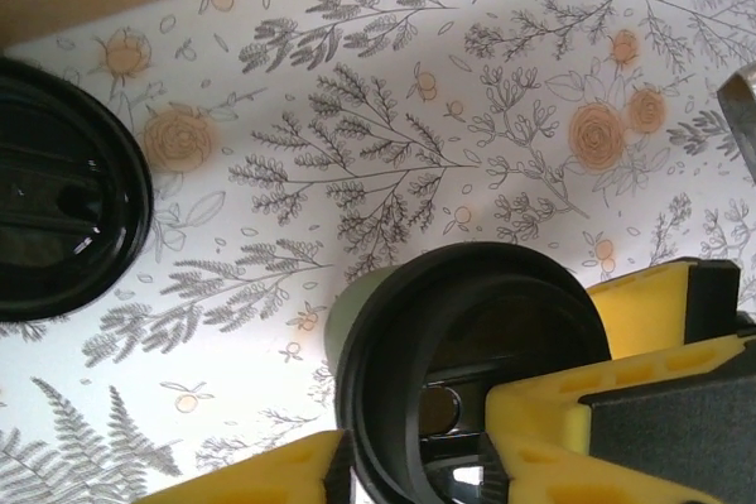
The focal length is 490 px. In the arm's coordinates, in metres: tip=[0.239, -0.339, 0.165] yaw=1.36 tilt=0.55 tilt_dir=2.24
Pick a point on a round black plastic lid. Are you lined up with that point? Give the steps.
Round black plastic lid: pixel (481, 311)
Spot straight below the gripper: (362, 398)
Gap right in the image ≈ 0.030 m
Gap up in the image ≈ 0.023 m
Image right, in the arm's axes = (cos(yaw), sin(yaw)) = (cos(1.36), sin(1.36)) = (0.209, 0.978)
Image up, in the arm's axes = (-sin(yaw), cos(yaw)) = (-0.978, 0.209)
Move = gap right · image right + gap up · image up = 0.030 · (0.209, 0.978) + 0.023 · (-0.978, 0.209) = (-0.016, 0.034) m
Goal = tip + move = (0.239, -0.339) + (-0.016, 0.034) = (0.223, -0.305) m
Distance to move = √((-0.016)² + 0.034²) = 0.038 m
Lined up (within 0.02 m)? 0.038 ≥ 0.02, so no
